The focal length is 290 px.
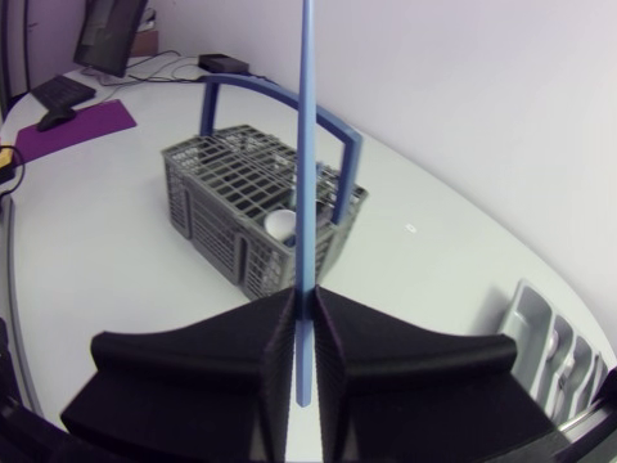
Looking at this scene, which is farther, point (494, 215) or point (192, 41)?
point (192, 41)

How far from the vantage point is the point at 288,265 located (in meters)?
0.264

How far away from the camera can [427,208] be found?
57.6cm

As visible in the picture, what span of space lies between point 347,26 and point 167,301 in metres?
0.831

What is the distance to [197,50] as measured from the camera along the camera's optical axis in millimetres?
1298

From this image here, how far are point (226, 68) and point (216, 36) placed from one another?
413 millimetres

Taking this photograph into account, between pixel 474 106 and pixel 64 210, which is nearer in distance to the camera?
pixel 64 210

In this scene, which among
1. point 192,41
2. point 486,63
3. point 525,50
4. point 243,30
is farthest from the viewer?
point 192,41

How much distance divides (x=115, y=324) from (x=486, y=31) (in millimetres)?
857

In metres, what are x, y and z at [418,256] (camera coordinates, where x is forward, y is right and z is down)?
(0.461, 0.182, 0.043)

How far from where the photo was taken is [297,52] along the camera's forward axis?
0.861 meters

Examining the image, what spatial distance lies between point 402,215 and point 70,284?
559mm

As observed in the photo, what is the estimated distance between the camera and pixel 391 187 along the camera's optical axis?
0.607m

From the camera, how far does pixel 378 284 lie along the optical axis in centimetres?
39.9

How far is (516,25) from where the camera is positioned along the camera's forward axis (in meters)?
0.396

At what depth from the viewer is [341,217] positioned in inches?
11.13

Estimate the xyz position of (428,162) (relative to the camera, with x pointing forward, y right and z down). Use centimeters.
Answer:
(71.4, 31.9, -18.0)
